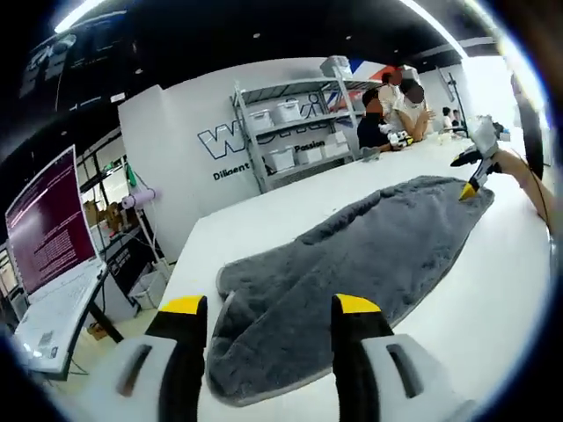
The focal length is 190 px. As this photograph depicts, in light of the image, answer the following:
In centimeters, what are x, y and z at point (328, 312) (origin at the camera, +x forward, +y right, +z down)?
(19.1, 6.3, 12.0)

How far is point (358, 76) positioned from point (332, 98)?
1.285 metres

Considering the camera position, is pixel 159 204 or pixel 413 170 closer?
pixel 413 170

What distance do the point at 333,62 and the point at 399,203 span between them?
289.2cm

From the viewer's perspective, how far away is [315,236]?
1.183 feet

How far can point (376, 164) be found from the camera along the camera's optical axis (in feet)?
2.854

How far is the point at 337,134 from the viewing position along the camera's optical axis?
2.283 meters

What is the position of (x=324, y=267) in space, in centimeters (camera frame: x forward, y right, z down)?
(27.4, 7.6, 8.7)

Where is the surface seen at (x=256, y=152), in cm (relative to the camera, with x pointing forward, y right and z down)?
(197.6, -21.4, -65.8)

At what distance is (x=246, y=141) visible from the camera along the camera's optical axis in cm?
247.0

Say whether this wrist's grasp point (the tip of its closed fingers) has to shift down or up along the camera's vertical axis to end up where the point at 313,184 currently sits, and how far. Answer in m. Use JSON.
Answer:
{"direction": "up", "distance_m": 0.186}

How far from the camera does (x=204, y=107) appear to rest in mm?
2214

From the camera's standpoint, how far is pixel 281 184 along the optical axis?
2.702 m

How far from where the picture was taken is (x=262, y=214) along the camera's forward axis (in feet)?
2.227

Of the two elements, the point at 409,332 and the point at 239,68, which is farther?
the point at 239,68

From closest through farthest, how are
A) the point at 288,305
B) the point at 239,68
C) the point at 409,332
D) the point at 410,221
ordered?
1. the point at 409,332
2. the point at 288,305
3. the point at 410,221
4. the point at 239,68

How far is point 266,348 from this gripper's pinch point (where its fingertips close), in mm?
100

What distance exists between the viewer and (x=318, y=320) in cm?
18.4

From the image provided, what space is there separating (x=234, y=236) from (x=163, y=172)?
84.67 inches

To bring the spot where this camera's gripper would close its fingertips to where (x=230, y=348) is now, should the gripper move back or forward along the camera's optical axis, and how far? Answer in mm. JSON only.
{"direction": "forward", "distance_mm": 31}

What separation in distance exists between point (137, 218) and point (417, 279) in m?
2.606

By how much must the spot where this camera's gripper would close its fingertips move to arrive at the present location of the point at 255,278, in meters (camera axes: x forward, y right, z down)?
(0.179, -0.032, 0.063)

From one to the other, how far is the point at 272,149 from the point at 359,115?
1639 millimetres

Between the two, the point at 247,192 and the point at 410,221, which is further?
the point at 247,192

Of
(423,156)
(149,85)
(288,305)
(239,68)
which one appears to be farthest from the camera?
(239,68)

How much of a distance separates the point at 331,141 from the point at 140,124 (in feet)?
8.921

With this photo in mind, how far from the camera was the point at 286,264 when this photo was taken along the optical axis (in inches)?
12.53
